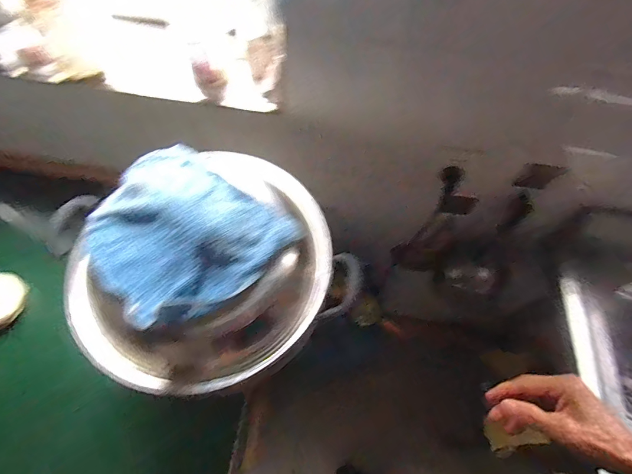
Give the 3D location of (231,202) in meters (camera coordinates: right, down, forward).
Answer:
(-0.101, -0.041, 0.432)

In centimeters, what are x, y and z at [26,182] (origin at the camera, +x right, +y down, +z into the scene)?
(-100.8, -18.9, 125.2)

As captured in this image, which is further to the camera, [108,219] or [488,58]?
[488,58]

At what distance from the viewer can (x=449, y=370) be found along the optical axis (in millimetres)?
1284

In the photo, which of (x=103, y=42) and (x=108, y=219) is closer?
(x=108, y=219)

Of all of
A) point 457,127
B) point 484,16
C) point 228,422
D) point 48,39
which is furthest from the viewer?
point 228,422

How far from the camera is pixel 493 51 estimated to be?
857 millimetres

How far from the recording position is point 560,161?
833 mm

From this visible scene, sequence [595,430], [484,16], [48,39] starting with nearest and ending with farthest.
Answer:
[595,430] < [48,39] < [484,16]

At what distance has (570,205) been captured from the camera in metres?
0.83

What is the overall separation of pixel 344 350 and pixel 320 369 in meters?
0.11

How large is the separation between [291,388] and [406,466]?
461mm

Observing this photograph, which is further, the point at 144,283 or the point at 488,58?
the point at 488,58

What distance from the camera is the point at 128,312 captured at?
36.8cm

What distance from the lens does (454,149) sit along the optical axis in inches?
41.31

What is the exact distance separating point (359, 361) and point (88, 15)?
1214 mm

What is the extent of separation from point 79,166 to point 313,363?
36.49 inches

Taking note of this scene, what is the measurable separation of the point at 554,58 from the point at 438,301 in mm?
813

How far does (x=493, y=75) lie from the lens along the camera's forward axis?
34.69 inches

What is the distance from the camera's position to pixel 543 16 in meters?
0.74

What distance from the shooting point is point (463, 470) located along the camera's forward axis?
1.20m

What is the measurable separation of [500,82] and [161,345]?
921mm

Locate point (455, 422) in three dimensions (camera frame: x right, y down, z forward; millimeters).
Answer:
(468, 625, 1242)
